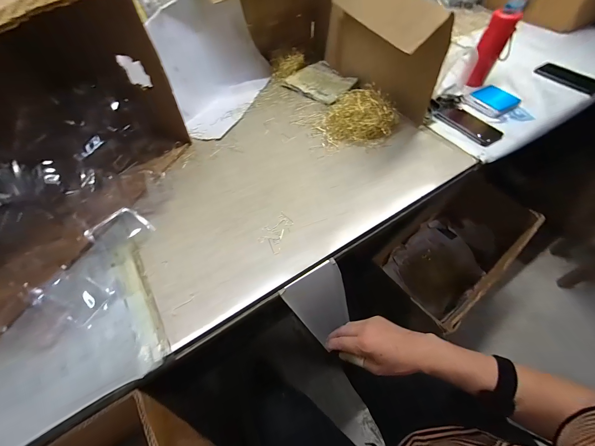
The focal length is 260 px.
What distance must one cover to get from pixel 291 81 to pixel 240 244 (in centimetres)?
59.0

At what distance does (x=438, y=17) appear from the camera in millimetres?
481

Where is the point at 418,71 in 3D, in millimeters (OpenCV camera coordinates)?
(287, -361, 626)

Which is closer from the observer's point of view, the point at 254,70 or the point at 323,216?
the point at 323,216

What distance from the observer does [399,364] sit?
13.90 inches

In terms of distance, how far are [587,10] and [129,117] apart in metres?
1.65

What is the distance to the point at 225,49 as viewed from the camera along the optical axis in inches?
31.69

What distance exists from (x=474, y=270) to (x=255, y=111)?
1096mm

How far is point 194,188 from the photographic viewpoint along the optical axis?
577 mm

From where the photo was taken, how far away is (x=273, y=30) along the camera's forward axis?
839 mm

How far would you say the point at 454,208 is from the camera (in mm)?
1178

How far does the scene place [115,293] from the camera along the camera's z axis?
447 millimetres

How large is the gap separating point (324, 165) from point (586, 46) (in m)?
1.29

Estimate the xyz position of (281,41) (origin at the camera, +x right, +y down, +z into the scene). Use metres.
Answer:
(-0.053, -0.606, 0.876)

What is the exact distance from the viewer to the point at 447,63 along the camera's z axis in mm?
686

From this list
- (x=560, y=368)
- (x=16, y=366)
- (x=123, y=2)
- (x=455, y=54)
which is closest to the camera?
(x=16, y=366)

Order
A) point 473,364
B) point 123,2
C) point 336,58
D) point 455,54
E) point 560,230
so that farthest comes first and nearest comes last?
point 560,230, point 336,58, point 455,54, point 123,2, point 473,364

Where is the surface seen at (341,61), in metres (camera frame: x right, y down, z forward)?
(0.143, -0.518, 0.845)

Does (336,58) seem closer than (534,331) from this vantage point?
Yes

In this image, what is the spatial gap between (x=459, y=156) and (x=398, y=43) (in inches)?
11.77

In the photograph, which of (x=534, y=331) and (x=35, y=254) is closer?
(x=35, y=254)

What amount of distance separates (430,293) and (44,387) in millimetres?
1200

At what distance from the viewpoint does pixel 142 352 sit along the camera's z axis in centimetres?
39.4
